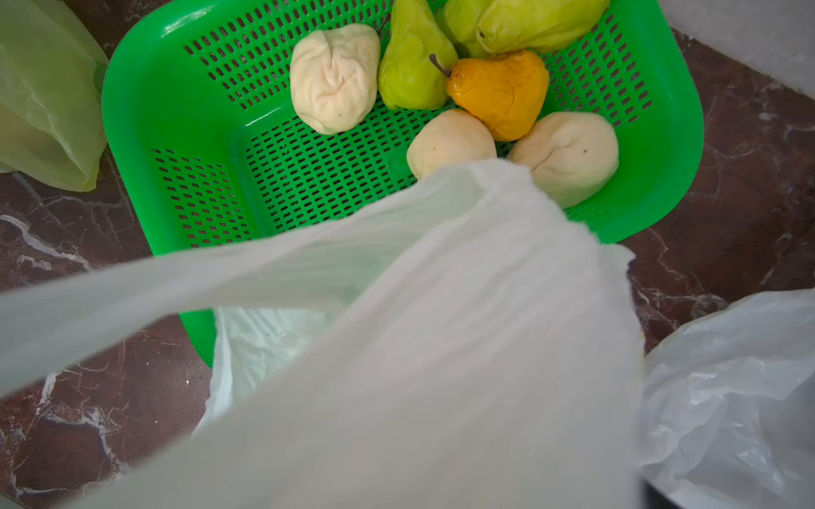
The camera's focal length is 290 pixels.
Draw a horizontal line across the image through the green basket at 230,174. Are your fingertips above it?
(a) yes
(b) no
b
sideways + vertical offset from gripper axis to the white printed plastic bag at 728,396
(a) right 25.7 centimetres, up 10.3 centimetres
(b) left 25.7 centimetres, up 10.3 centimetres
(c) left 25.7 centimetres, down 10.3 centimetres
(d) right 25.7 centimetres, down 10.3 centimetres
d
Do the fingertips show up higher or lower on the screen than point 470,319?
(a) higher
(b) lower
b
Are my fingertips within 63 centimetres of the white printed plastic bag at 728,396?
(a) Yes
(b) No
a
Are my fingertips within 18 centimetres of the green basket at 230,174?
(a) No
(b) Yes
a
